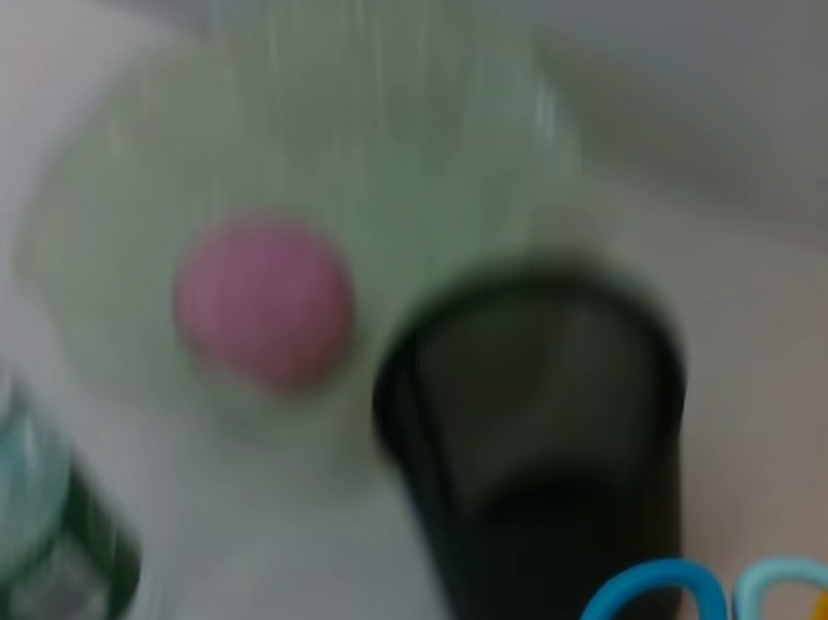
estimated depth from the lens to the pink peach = 39.2 centimetres
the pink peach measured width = 6.8 centimetres
